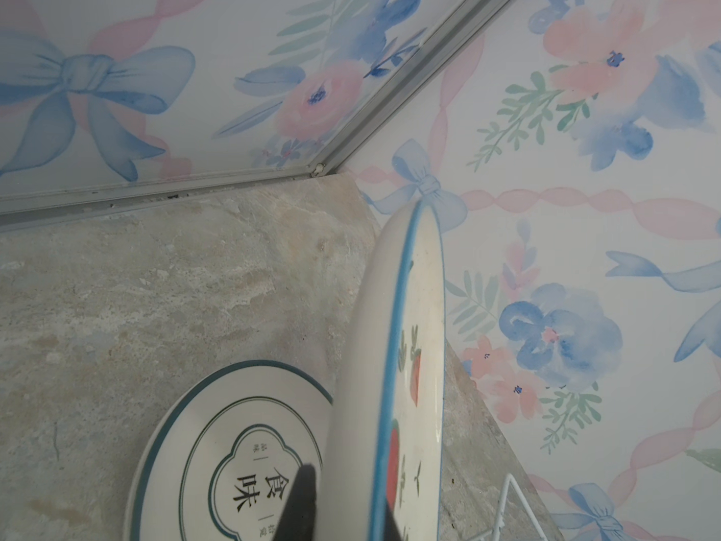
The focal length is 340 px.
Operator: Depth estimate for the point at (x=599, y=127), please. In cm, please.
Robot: Roughly 44.1 cm.
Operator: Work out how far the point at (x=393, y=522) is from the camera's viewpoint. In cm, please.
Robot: The camera is 6.8 cm from the point at (x=393, y=522).
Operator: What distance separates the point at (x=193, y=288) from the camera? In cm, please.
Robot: I'd estimate 27.2 cm.
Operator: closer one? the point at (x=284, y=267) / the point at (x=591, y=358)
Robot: The point at (x=284, y=267), I think.
